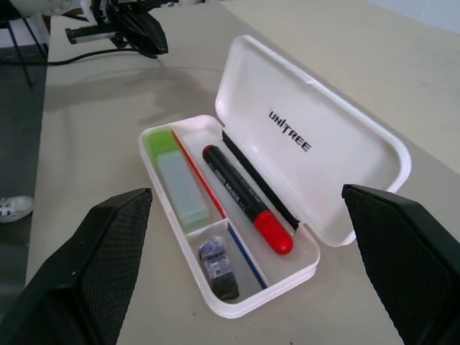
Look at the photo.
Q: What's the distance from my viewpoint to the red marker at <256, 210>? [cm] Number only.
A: 23.1
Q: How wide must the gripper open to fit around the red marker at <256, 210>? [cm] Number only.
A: 1.7
